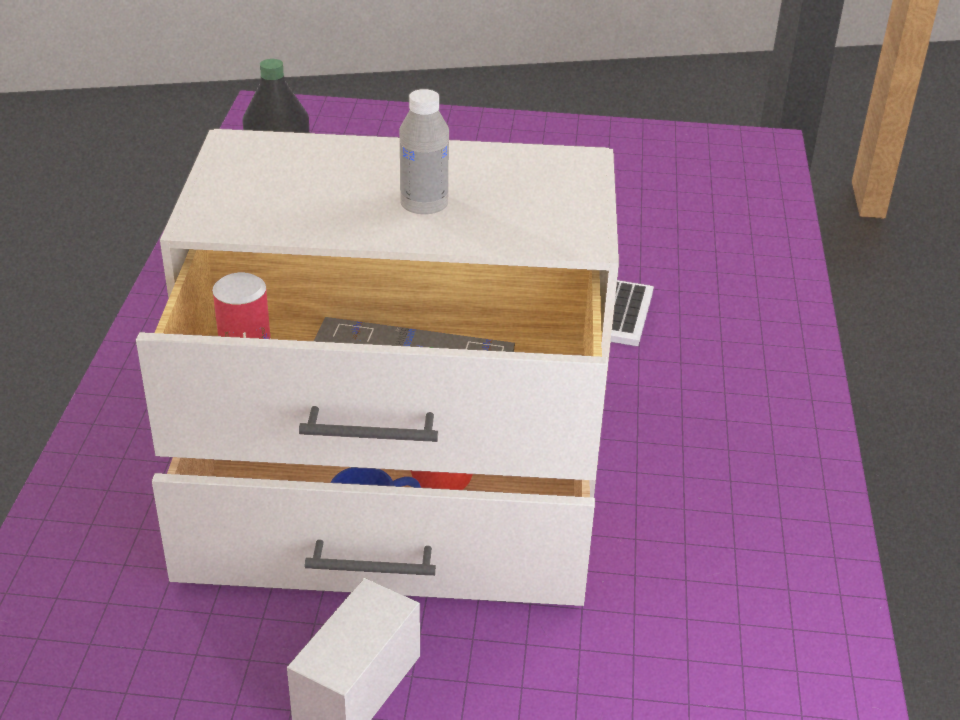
Is point (451, 475) in front of the box at (356, 656), as seen from the camera?
Answer:
No.
What distance is the bottle at (424, 155) from the camera at? Report lengths in m.
Answer:
1.36 m.
How much distance separates the camera from point (406, 588)? Report lengths in m.
Answer:
1.40 m.
Tell me if point (507, 41) is nearer to the camera than 9 m.
Answer:
Yes.
Can you tell how far point (368, 194) is from the camera? Report lengths in m.
Answer:
1.43 m.
Please identify which of point (494, 480) and point (356, 521) is nearest the camera.
Answer:
Point (356, 521).
From the camera, how far is point (459, 494)? Report lengths in m.
Answer:
1.31 m.
